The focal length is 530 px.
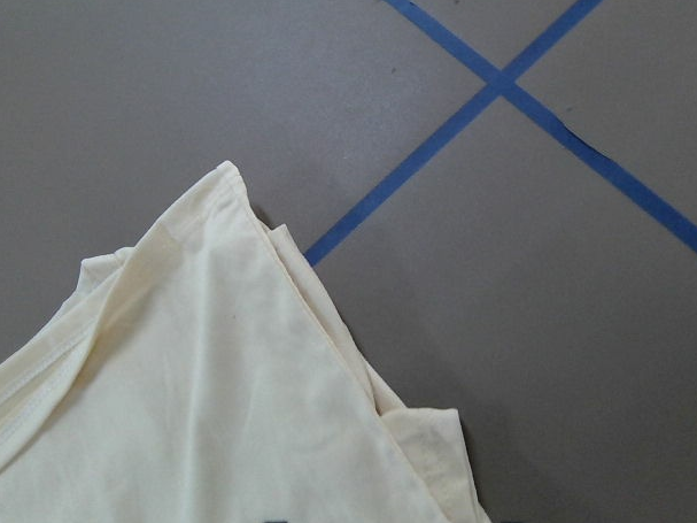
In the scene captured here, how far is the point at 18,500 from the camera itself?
298mm

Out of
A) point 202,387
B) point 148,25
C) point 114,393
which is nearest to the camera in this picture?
point 202,387

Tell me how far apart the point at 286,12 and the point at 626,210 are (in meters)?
0.236

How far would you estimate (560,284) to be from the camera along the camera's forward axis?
0.257 meters

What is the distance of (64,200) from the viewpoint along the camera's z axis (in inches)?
13.72

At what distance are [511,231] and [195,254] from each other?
0.167m

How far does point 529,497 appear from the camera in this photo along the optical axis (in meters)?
0.239

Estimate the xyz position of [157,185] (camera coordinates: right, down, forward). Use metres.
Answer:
(-0.119, -0.048, 0.332)

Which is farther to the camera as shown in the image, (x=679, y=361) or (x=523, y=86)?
(x=523, y=86)

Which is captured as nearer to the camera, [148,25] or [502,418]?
[502,418]

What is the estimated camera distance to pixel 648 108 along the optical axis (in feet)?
0.874

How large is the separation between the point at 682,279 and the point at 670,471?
8.5 centimetres

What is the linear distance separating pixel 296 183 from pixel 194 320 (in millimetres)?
96

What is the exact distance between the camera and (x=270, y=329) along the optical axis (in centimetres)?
27.2

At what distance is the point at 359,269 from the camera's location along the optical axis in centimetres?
28.6

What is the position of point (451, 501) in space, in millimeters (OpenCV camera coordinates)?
(46, 108, 239)

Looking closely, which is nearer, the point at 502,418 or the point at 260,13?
the point at 502,418

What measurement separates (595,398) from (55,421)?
0.950ft

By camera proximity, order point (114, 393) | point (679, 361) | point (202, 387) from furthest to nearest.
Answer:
point (114, 393) → point (202, 387) → point (679, 361)

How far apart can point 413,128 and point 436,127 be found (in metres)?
0.013

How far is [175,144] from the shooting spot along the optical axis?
13.27 inches

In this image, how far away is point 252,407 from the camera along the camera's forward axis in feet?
0.878

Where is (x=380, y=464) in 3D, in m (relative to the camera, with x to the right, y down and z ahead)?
(0.015, 0.095, 0.249)
